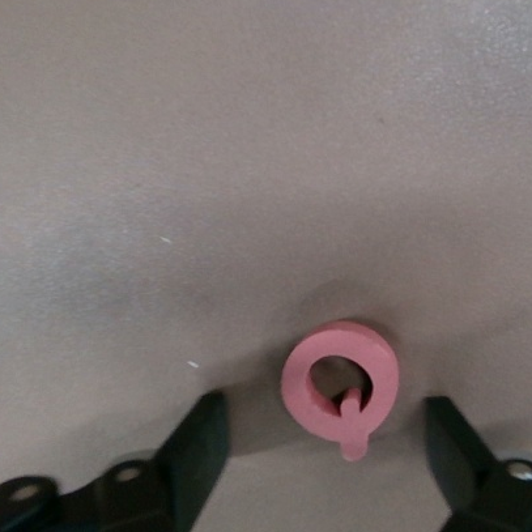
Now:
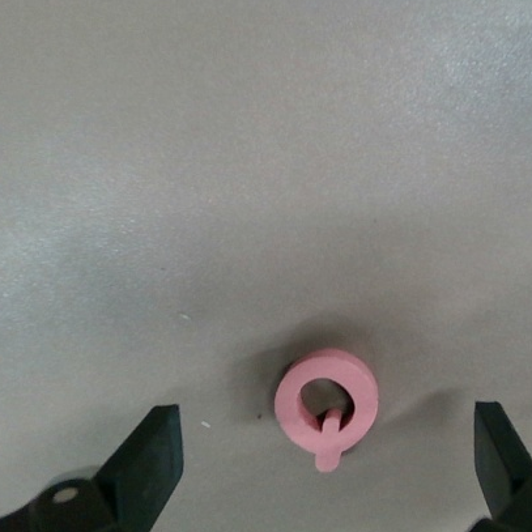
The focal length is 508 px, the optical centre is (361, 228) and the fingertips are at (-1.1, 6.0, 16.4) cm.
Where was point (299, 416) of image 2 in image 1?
[313, 402]
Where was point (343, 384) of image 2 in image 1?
[356, 360]
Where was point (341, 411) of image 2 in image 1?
[359, 390]
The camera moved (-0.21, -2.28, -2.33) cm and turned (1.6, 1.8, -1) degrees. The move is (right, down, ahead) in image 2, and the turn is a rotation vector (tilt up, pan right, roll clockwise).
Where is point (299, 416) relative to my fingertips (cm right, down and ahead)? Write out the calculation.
In image 1: (313, 402)
Lens distortion: small
Corrected for the turn = (313, 402) rotated by (-1.6, -1.8, 1) degrees = (293, 418)
Disparity in x = 293 - 299 = -6 px, too small to triangulate
Depth by eye ≈ 16.0 cm
Right of the camera = (x - centre x) · depth / focal length = (299 - 361) · 16.0 / 508 = -2.0 cm
Down from the camera = (y - centre y) · depth / focal length = (416 - 228) · 16.0 / 508 = 5.9 cm
Offset = (right, down, depth) - fingertips = (-2.0, 5.9, 16.0) - (-1.1, 6.0, 16.4) = (-0.9, -0.1, -0.4) cm
Between the fingers? yes
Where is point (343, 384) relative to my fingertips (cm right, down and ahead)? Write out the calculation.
In image 1: (356, 360)
Lens distortion: small
Corrected for the turn = (356, 360) rotated by (-1.6, -1.8, 1) degrees = (337, 375)
Disparity in y = 375 - 384 = -9 px, too small to triangulate
Depth by eye ≈ 15.8 cm
Right of the camera = (x - centre x) · depth / focal length = (343 - 361) · 15.8 / 508 = -0.6 cm
Down from the camera = (y - centre y) · depth / focal length = (384 - 228) · 15.8 / 508 = 4.9 cm
Offset = (right, down, depth) - fingertips = (-0.6, 4.9, 15.8) - (-1.1, 6.0, 16.4) = (0.5, -1.1, -0.6) cm
Between the fingers? maybe
